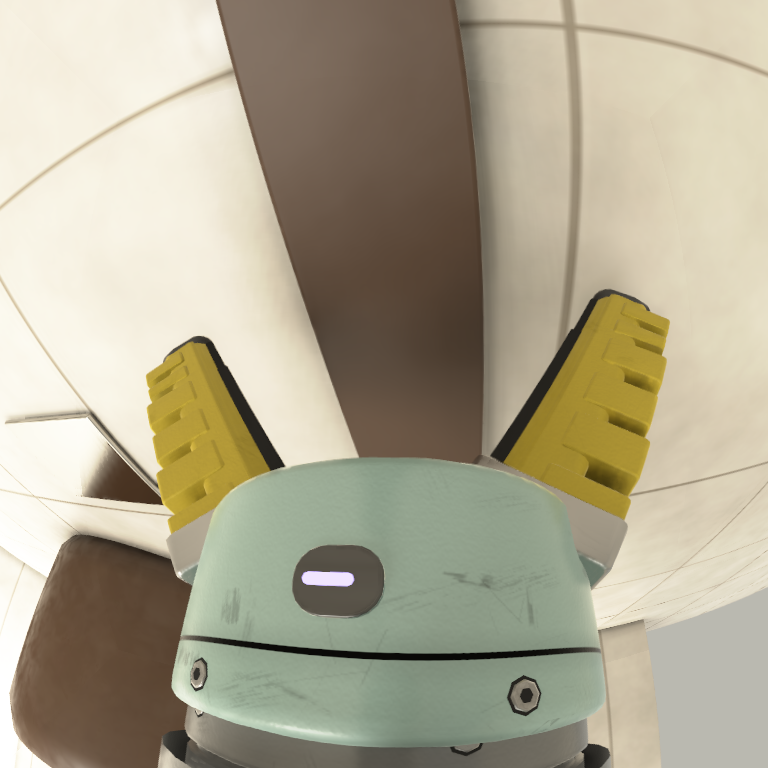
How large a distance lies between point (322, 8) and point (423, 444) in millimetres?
168

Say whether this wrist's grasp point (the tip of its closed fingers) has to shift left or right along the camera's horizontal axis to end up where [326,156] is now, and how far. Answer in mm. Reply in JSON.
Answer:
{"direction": "left", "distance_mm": 20}

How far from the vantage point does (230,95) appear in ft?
0.335

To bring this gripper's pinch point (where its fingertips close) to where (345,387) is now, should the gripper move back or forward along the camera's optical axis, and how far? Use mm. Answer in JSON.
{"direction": "forward", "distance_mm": 37}

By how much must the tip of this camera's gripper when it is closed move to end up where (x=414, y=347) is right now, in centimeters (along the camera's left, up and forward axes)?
(-0.6, 0.2, 2.1)

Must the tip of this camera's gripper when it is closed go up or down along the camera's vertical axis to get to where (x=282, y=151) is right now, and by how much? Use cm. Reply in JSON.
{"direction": "up", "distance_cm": 5.3}

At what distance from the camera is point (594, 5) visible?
71 millimetres

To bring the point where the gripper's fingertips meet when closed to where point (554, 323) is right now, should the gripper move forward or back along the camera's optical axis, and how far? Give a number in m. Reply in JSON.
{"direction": "forward", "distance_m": 0.045}

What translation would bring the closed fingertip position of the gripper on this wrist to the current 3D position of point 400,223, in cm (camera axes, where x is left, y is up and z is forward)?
(0.0, 3.6, -1.1)

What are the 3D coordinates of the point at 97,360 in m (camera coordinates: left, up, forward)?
(0.171, 0.014, 0.191)

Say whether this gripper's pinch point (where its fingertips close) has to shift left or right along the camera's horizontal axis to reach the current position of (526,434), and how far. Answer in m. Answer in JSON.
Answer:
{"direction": "right", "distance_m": 0.022}

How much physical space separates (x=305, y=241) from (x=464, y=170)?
0.051 metres

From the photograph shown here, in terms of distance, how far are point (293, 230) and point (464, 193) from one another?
2.02 inches

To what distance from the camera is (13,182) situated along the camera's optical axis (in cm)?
11.1

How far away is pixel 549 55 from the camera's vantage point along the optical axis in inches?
3.46

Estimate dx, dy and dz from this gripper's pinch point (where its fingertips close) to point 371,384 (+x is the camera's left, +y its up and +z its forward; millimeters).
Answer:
(9, -11, 35)

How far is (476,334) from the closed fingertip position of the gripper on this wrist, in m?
0.033

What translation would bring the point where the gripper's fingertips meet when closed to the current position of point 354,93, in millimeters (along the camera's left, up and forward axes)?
(12, 64, -37)

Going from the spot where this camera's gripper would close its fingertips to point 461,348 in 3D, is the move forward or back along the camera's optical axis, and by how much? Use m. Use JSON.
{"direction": "forward", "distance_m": 0.021}

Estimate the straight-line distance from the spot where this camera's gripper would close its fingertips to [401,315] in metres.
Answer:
0.017
